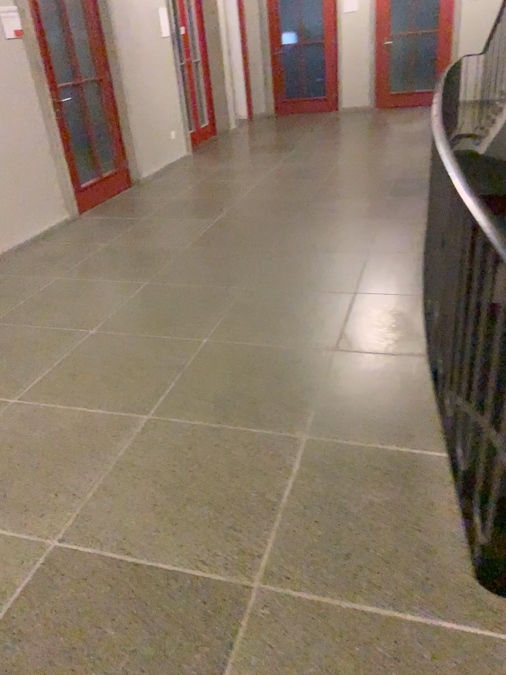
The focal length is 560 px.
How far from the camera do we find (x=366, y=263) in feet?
12.0

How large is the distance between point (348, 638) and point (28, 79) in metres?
4.49

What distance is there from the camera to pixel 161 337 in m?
3.03

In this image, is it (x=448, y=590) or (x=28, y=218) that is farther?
(x=28, y=218)

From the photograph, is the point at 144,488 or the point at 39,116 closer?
the point at 144,488

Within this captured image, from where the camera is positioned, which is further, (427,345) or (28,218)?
(28,218)

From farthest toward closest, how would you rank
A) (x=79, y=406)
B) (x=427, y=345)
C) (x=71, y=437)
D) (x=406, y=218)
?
1. (x=406, y=218)
2. (x=427, y=345)
3. (x=79, y=406)
4. (x=71, y=437)

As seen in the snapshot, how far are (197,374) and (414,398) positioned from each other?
3.24 ft

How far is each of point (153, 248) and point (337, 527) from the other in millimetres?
3001

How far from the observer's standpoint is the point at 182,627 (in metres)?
1.52

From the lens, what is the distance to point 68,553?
1.78 metres

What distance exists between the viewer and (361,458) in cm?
204

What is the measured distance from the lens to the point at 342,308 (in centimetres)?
312

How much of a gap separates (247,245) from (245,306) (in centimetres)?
101

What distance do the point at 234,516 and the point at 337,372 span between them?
0.95 metres

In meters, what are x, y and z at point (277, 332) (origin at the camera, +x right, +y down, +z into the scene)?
(0.13, 0.01, 2.95)

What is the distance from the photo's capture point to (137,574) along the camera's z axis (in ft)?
5.54

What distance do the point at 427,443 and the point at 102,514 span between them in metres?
1.19

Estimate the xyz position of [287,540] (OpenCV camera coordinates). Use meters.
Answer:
(0.11, 0.66, 1.75)

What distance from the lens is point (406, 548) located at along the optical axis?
66.1 inches

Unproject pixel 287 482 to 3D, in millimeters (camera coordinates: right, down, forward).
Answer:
(125, 536, 1973)

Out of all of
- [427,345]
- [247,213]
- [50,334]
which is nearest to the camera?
[427,345]

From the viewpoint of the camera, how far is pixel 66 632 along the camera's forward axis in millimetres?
1530
